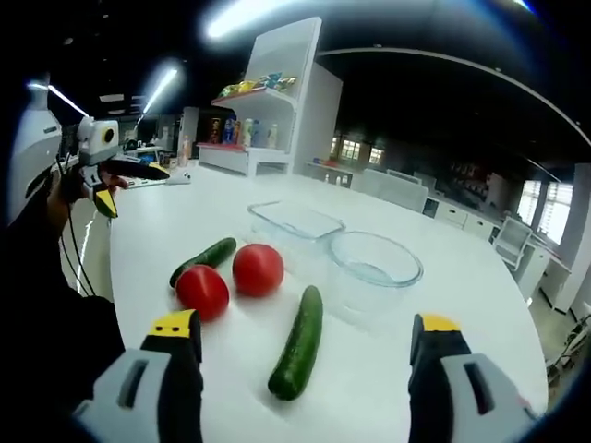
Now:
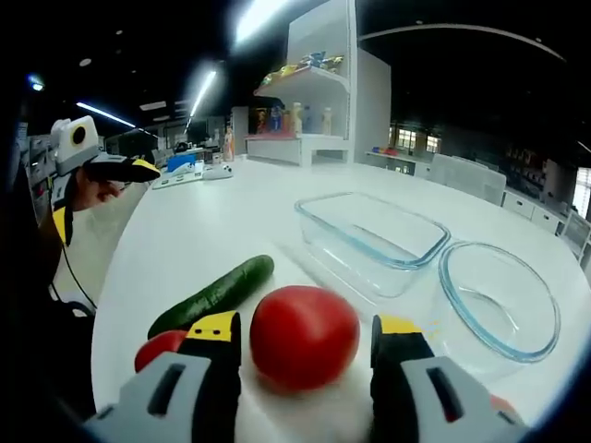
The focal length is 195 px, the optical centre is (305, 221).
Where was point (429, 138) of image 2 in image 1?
[373, 150]
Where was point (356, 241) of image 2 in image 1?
[283, 227]
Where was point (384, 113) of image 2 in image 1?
[329, 126]
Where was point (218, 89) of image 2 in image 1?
[176, 87]
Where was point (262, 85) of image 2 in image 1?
[221, 96]
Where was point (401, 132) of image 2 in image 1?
[345, 143]
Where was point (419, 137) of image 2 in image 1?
[363, 148]
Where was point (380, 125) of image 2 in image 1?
[324, 137]
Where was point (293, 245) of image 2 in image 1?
[245, 234]
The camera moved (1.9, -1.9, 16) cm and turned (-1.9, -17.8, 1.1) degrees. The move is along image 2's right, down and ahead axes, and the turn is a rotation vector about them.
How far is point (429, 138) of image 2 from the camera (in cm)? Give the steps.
In image 1: (373, 150)
Lens distortion: too large to triangulate
Estimated depth ≈ 281.1 cm
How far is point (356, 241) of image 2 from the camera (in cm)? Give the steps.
In image 1: (283, 227)
Lens distortion: small
Corrected for the turn = (283, 227) rotated by (1.9, 17.8, -1.1) degrees = (344, 220)
Parallax in y = 220 - 241 = -21 px
Pixels from centre = 220 - 221 = -1 px
Depth = (focal length × move down - pixels from centre × move ahead) / parallax = (195 × (-1.9) - (-1) × 16) / (-21) = (-370.5 - (-16)) / (-21) = -354.5 / (-21) = 16.9 cm
